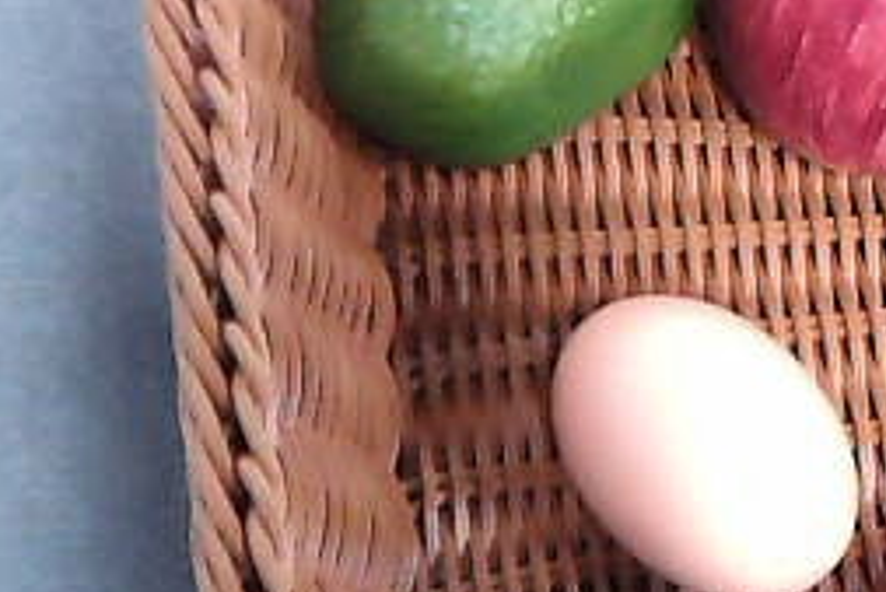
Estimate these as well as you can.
<question>the egg broader than 33 mm
True or false?</question>
<answer>true</answer>
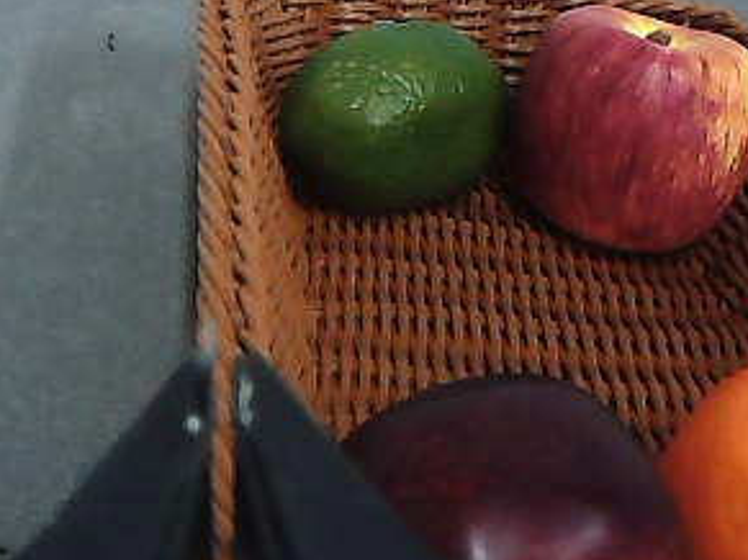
<question>the green fruit broader than 30 mm
True or false?</question>
<answer>true</answer>
